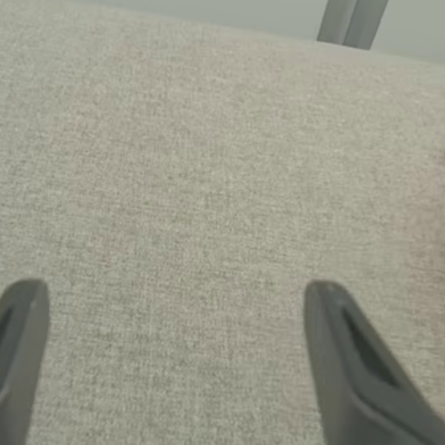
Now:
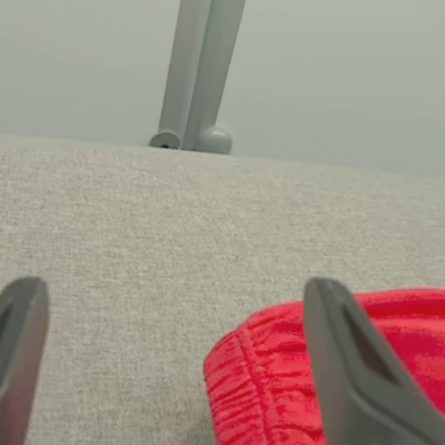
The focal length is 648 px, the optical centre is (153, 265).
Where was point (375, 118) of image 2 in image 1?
out of view
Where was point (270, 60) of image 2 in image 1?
out of view
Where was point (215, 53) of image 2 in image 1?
out of view
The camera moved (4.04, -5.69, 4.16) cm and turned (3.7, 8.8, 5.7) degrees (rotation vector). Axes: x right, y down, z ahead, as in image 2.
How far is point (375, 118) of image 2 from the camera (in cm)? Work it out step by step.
In image 1: out of view, so can't triangulate
Depth ≈ 76.8 cm
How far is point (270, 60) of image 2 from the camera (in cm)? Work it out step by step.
In image 1: out of view, so can't triangulate
Depth ≈ 71.4 cm
